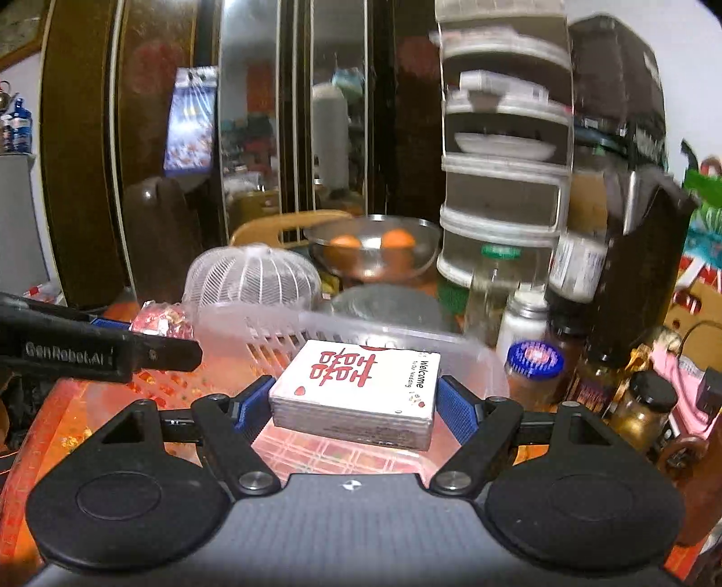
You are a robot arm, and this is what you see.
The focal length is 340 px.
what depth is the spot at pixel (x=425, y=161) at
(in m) 1.254 meters
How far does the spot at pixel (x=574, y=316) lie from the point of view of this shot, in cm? 34.2 centimeters
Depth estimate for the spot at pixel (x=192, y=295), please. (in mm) 452 millimeters
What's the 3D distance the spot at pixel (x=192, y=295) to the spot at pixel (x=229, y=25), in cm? 101.9 centimeters
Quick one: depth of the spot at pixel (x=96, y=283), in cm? 97.9 centimeters
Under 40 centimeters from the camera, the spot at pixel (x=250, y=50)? nope
